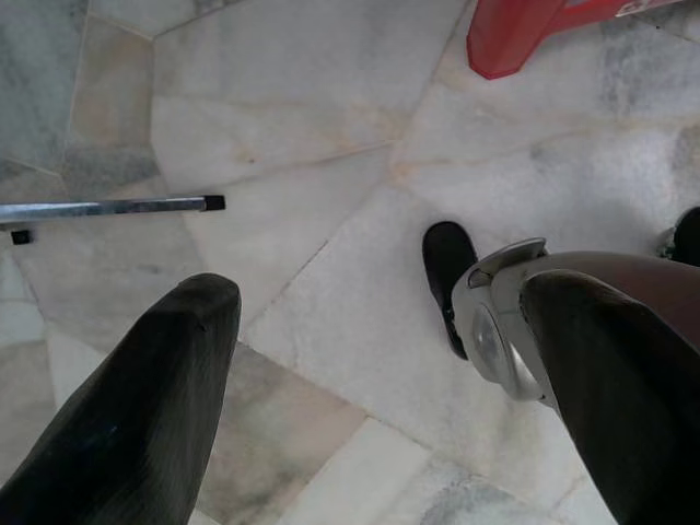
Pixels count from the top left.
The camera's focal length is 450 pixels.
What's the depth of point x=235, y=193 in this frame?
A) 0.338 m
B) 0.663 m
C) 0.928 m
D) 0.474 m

B

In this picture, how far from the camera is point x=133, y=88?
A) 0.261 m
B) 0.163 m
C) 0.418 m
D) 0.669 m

D

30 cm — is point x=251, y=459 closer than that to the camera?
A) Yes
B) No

B

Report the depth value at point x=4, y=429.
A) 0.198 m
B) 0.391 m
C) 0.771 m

C

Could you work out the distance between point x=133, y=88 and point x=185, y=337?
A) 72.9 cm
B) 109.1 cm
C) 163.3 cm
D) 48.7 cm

A

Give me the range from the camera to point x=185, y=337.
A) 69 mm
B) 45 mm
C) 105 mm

A

